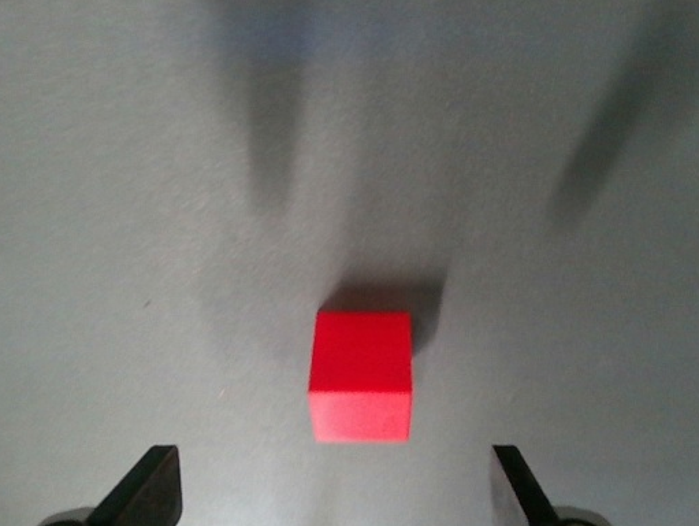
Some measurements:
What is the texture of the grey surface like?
Fine and slightly grainy
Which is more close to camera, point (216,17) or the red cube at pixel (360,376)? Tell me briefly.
It's point (216,17).
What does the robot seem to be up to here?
Reaching for a block
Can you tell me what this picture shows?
A plain red cube sits on a grey surface, with the dark tips of a gripper visible at the bottom corners and soft shadows across the background.
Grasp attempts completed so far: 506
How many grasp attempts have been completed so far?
So far, 506 grasp attempts have been completed.
